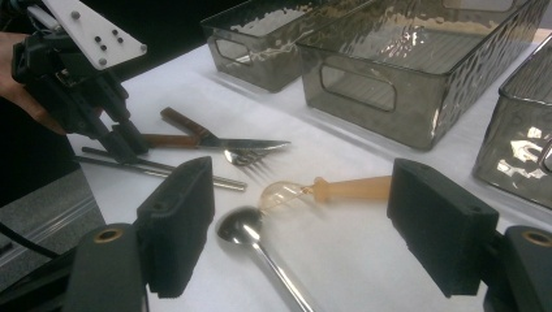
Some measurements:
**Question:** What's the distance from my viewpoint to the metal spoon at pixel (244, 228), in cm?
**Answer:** 21.6

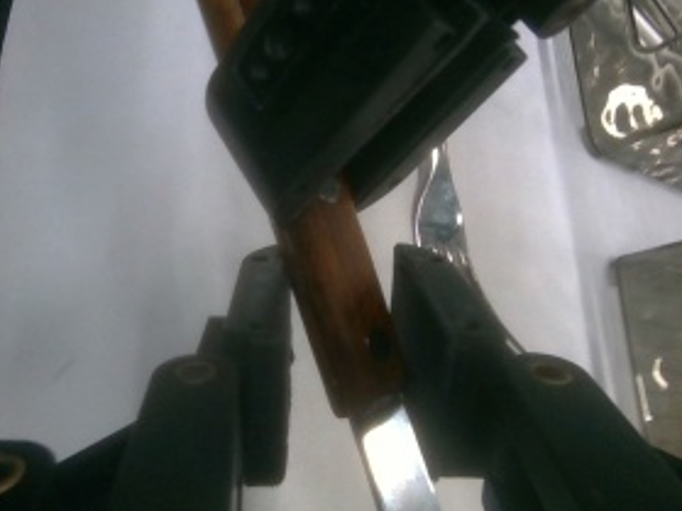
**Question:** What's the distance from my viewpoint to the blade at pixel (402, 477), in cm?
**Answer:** 7.3

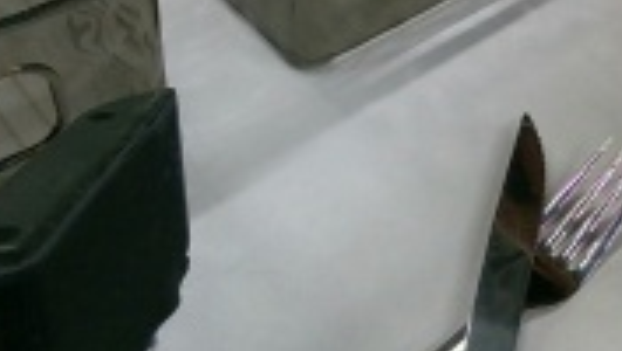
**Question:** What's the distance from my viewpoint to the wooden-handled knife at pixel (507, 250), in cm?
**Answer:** 22.6

